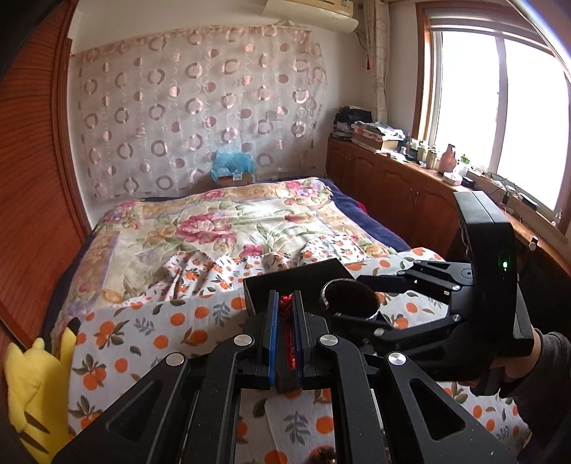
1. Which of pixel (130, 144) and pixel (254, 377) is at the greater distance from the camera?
pixel (130, 144)
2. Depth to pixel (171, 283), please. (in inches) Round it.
25
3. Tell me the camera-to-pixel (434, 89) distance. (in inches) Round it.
48
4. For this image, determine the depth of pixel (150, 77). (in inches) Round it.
45
